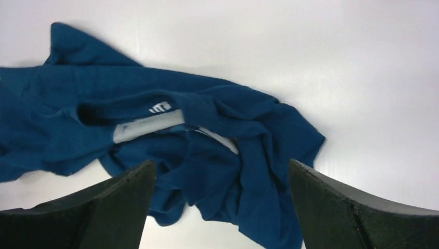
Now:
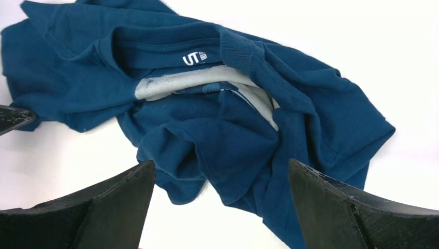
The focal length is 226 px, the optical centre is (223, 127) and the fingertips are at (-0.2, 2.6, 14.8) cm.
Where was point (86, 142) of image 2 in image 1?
[72, 184]
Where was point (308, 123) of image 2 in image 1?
[263, 142]
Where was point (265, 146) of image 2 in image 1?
[230, 167]
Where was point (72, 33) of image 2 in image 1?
[46, 91]
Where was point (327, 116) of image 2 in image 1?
[272, 135]
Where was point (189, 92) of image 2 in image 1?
[160, 133]
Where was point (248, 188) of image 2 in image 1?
[222, 202]
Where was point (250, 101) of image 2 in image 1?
[212, 136]
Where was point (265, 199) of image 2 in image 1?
[239, 210]
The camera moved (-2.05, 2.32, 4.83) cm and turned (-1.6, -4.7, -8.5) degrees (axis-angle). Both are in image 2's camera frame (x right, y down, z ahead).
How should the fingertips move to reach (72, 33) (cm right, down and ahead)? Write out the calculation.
Match in image 1: (46, 91)
Lens distortion: small
With the camera's turn undone = (46, 91) rotated by (1.6, 4.7, 8.5) degrees = (80, 64)
Parallax in y = 64 − 33 = 31 px
Pixels from centre = 64 − 127 = -63 px
Depth = (focal length × move down − pixels from centre × move ahead) ÷ parallax = (226 × 2.32 − (-63) × 4.83) ÷ 31 = (524.32 − (-304.29)) ÷ 31 = 828.61 ÷ 31 = 26.7 cm
Right of the camera ≈ -18.2 cm
Down from the camera ≈ -11.2 cm
From the fingertips = (right, down, depth) − fingertips = (-18.2, -11.2, 26.7) − (-0.2, 2.6, 14.8) = (-18.0, -13.8, 11.9) cm
If I closed now, would that point be between the fingertips? no
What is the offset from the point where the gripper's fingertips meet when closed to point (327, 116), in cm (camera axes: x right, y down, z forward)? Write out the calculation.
Match in image 1: (272, 135)
Lens distortion: small
With the camera's turn undone = (272, 135) rotated by (1.6, 4.7, 8.5) degrees = (290, 137)
Parallax in x = 290 − 327 = -37 px
Pixels from centre = 290 − 223 = 67 px
Depth = (focal length × move right − pixels from centre × move ahead) ÷ parallax = (226 × (-2.05) − 67 × 4.83) ÷ (-37) = (-463.3 − 323.61) ÷ (-37) = -786.91 ÷ (-37) = 21.3 cm
Right of the camera = (x − centre x) × depth ÷ focal length = (327 − 223) × 21.3 ÷ 226 = 9.8 cm
Down from the camera = (y − centre y) × depth ÷ focal length = (116 − 127) × 21.3 ÷ 226 = -1.0 cm
From the fingertips = (right, down, depth) − fingertips = (9.8, -1.0, 21.3) − (-0.2, 2.6, 14.8) = (10.0, -3.6, 6.5) cm
If I closed now, would that point be between the fingertips? no
